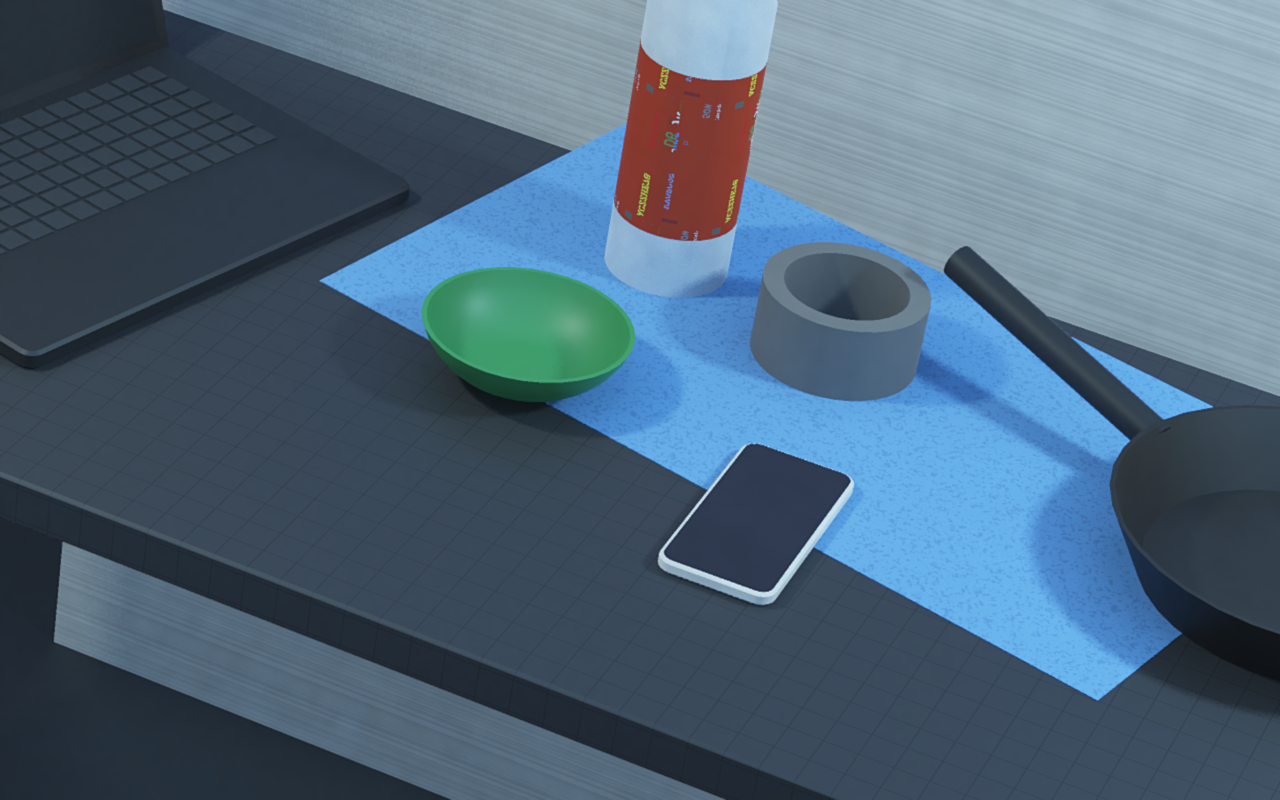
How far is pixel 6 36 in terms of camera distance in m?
2.51

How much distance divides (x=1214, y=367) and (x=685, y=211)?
23.74 inches

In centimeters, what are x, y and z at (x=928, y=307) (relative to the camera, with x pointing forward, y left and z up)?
(241.0, -17.0, 5.4)

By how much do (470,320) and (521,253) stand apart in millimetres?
110

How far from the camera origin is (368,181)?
8.237 ft

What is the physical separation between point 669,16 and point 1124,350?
0.36 meters

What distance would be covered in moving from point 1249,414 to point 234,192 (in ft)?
2.04

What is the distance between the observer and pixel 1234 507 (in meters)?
2.36

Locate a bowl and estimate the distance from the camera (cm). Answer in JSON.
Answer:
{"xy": [527, 332], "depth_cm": 240.0}

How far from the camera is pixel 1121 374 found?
2.47 m

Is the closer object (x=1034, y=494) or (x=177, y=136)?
(x=1034, y=494)

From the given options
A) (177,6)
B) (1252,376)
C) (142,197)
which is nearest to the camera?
(142,197)

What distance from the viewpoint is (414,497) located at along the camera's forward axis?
2250mm

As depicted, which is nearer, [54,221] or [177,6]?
[54,221]

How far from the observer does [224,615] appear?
3.38 metres

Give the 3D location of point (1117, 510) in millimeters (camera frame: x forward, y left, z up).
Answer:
(2260, -264, -61)

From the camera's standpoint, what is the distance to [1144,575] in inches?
88.55

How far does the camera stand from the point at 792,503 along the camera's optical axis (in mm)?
2285
